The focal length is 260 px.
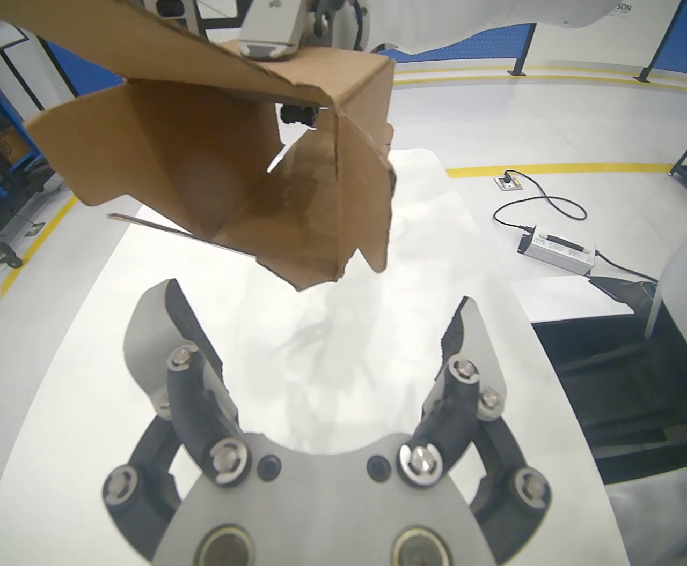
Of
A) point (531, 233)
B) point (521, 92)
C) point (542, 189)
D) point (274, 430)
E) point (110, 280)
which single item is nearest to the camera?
point (274, 430)

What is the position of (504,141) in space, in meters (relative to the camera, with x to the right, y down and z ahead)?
(1.192, -0.989, 1.664)

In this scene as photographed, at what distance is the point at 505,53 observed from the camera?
7.531ft

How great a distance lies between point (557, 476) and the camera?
209mm

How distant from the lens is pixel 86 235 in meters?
1.47

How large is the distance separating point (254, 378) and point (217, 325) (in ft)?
0.29

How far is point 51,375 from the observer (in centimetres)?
29.1

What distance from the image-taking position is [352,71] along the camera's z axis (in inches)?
3.52

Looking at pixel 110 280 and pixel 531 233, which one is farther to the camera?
pixel 531 233

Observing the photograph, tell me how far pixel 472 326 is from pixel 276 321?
0.25 metres

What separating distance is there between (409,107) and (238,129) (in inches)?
99.44

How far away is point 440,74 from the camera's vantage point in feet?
7.93

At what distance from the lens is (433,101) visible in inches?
84.11

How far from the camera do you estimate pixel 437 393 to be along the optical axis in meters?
0.08

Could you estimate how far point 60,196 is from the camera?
5.841ft

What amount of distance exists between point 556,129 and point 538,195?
0.94 metres

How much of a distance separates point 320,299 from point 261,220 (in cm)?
19.5

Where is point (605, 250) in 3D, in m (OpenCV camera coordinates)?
(1.252, -0.171, 1.074)

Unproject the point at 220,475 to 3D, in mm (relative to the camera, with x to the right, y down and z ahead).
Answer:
(-24, 42, 55)

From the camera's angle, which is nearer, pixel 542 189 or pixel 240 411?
pixel 240 411

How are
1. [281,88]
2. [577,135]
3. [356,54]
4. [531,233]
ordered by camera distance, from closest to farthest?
[281,88], [356,54], [531,233], [577,135]

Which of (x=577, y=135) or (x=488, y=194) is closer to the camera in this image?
(x=488, y=194)

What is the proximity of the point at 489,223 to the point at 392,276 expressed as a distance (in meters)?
1.16
